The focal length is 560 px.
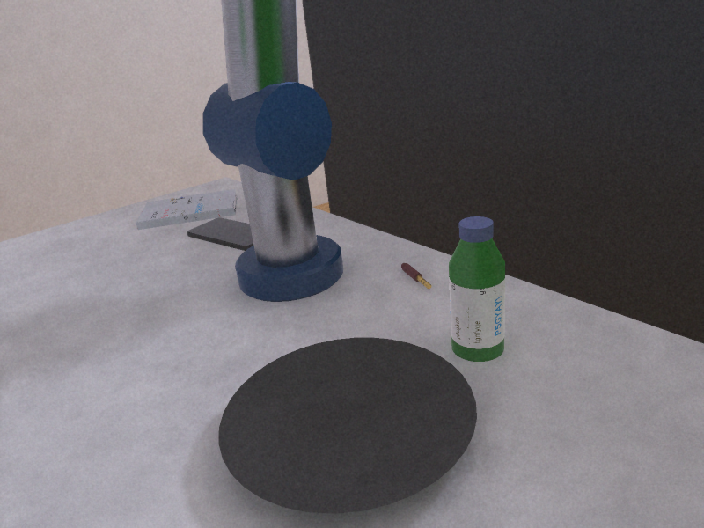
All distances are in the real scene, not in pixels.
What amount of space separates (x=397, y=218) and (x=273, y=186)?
640 mm

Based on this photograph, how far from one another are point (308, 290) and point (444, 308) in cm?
16.8

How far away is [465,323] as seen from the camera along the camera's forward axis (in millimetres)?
523

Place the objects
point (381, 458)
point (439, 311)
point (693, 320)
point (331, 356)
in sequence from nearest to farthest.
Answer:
point (381, 458), point (331, 356), point (439, 311), point (693, 320)

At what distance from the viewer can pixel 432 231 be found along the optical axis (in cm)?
118.4

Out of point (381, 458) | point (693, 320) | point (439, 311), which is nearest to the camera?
point (381, 458)

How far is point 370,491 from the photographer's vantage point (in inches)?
15.44

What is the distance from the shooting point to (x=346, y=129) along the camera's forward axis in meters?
1.298

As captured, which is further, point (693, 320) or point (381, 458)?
point (693, 320)

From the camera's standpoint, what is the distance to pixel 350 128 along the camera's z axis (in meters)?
1.283

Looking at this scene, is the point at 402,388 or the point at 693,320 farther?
the point at 693,320

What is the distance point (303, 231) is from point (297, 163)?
92mm

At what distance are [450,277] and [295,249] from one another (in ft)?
0.772

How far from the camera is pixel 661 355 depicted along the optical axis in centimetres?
51.4

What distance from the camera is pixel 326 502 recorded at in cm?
38.1

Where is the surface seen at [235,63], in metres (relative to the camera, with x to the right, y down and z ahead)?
(-0.127, -0.218, 0.610)

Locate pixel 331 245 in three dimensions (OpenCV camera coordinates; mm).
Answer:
(-28, -25, 744)

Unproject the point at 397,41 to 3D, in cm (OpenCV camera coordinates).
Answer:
(8.7, -42.7, 107.5)

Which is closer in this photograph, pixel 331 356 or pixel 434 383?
pixel 434 383

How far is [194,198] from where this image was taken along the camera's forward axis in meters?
1.078

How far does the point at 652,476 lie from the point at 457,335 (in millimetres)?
198

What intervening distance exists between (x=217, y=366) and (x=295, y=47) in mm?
357

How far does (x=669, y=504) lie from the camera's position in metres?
0.372
